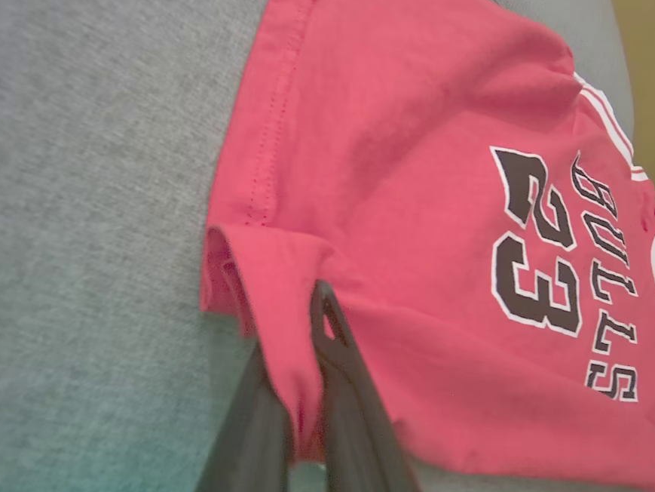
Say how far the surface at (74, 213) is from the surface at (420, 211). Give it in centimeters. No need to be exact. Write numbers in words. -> Twelve centimetres
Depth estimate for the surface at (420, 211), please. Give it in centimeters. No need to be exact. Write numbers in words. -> Fifteen centimetres
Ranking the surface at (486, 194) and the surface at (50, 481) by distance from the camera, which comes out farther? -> The surface at (486, 194)
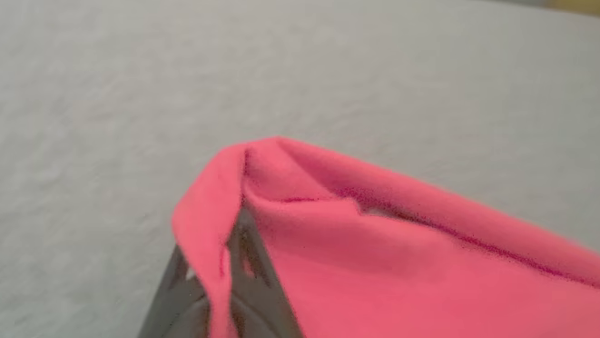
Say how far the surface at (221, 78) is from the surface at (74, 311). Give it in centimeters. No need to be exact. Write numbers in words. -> Twelve centimetres
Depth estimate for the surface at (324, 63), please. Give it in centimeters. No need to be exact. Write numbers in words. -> Twenty-four centimetres
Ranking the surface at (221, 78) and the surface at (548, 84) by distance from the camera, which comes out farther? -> The surface at (548, 84)
